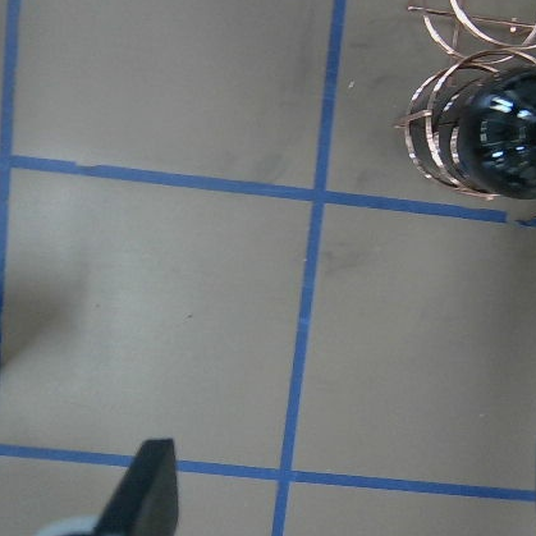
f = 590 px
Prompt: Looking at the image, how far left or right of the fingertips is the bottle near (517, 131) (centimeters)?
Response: 9.2 cm to the right

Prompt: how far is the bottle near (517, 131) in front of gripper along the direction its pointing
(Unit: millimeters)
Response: 144 mm

